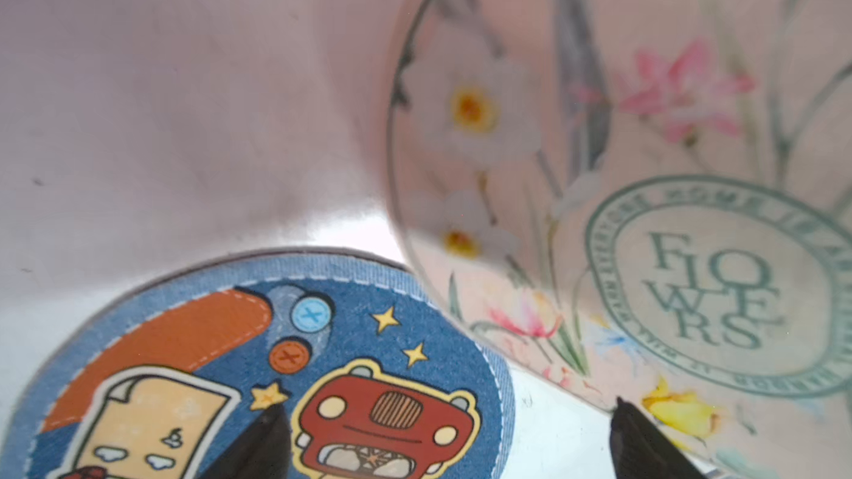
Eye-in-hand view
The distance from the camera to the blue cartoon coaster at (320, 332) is 0.141 meters.
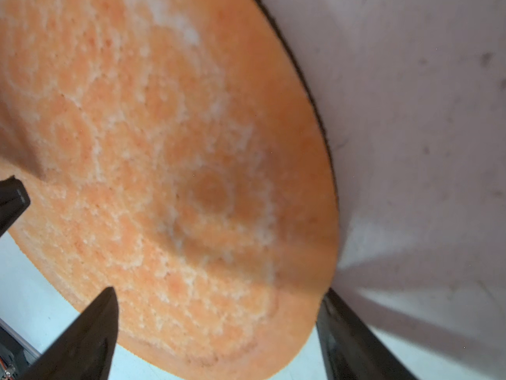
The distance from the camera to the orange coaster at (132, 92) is 0.085 meters.
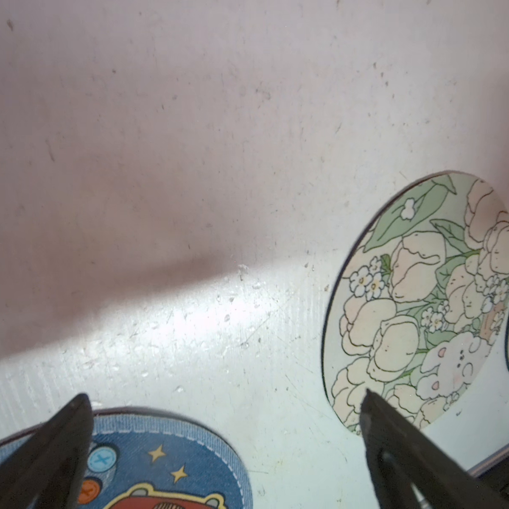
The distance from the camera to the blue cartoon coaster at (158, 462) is 0.144 meters.
